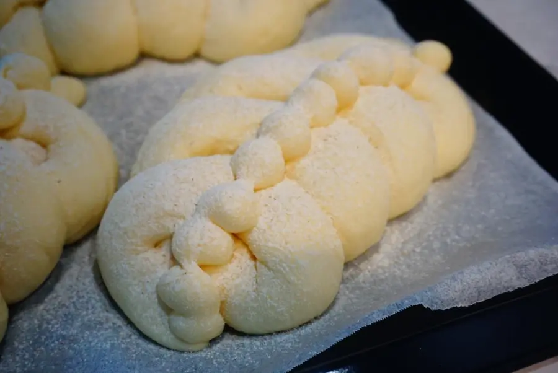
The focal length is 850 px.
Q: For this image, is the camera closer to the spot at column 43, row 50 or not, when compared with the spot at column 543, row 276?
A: No
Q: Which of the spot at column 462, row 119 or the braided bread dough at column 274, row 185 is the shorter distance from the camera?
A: braided bread dough at column 274, row 185
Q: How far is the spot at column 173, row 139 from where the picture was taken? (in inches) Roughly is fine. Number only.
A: 22
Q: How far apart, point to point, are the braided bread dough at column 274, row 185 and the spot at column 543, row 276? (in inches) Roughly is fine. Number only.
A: 7
